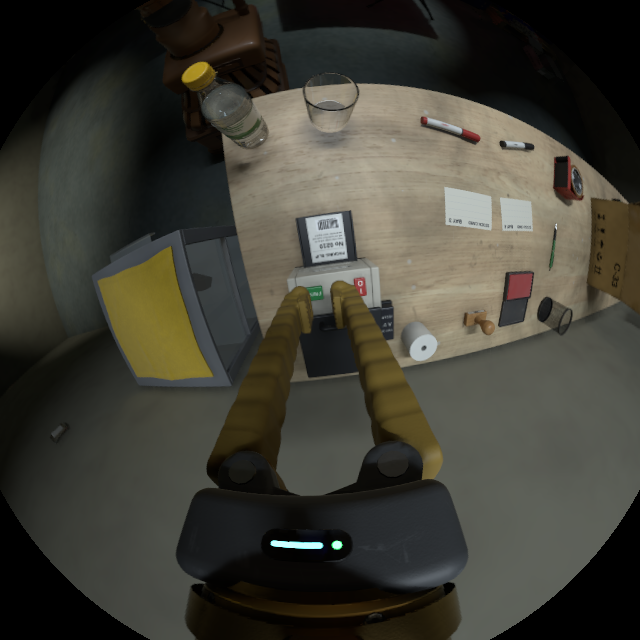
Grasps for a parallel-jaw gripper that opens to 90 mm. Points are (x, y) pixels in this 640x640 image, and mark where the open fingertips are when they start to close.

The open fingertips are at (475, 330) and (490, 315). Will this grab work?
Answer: Yes

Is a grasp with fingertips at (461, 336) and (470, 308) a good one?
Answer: No

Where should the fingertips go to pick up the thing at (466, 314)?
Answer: [[479, 337], [487, 309]]

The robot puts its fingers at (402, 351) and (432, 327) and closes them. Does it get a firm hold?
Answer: Yes

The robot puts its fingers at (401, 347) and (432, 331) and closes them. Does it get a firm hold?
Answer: Yes

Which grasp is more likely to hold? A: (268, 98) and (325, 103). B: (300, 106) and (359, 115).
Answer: B

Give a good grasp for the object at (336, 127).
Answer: [[299, 111], [359, 116]]

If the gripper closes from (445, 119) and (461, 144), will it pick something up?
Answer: Yes

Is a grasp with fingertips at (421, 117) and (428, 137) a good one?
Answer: No

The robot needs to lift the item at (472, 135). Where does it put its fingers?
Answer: [[450, 120], [450, 141]]

